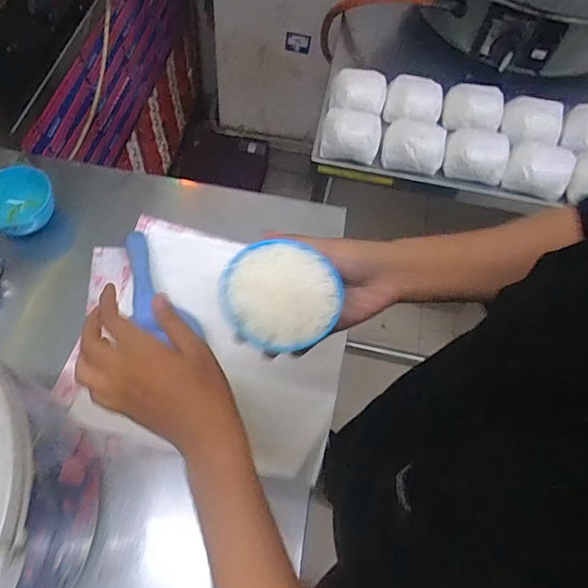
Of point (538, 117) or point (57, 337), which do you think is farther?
point (538, 117)

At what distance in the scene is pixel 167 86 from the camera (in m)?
1.435

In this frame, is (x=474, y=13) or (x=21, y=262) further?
(x=474, y=13)

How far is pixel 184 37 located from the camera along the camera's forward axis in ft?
4.610

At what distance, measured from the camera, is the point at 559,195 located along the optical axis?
2.204 feet

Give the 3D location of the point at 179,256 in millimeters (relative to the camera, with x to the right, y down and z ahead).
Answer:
(-147, -48, 576)

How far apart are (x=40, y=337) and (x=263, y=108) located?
4.131 feet

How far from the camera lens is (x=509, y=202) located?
70.2 centimetres

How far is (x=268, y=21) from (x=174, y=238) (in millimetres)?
1030

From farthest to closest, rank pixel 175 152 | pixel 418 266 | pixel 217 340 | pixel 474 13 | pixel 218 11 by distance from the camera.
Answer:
1. pixel 175 152
2. pixel 218 11
3. pixel 474 13
4. pixel 217 340
5. pixel 418 266

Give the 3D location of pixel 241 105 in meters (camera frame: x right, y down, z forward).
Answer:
(-0.190, -0.665, 1.599)

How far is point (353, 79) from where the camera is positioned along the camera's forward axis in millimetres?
685

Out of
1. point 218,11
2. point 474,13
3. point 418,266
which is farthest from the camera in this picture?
point 218,11

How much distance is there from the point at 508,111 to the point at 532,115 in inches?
1.32

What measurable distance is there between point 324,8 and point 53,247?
1.004 metres

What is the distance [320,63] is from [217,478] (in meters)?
1.333

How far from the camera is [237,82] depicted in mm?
1530

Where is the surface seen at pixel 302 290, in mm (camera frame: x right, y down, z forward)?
(5, -4, 353)

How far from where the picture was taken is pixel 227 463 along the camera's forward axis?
30.6 centimetres

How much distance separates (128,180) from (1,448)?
0.484 meters

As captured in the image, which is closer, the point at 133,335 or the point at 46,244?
the point at 133,335

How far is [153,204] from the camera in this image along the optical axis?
69.5cm

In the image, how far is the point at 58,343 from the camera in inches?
22.85
